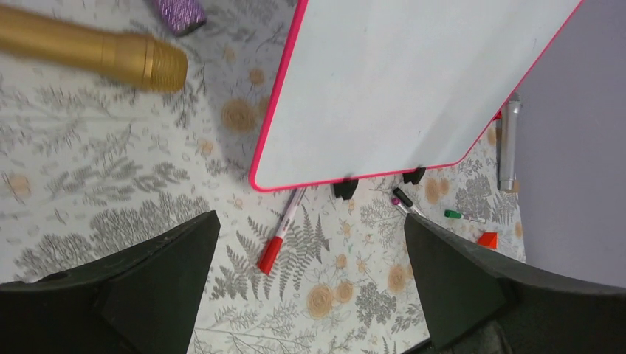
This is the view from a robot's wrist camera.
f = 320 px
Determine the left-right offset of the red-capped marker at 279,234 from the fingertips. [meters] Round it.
Roughly 0.04 m to the left.

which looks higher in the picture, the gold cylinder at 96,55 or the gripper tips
In the picture, the gold cylinder at 96,55 appears higher than the gripper tips.

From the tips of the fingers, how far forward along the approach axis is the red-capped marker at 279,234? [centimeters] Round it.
10 cm from the fingertips.

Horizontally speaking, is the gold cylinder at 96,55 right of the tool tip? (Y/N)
N

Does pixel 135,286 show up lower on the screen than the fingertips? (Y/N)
Y.

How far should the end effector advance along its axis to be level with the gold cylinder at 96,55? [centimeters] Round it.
Approximately 15 cm.

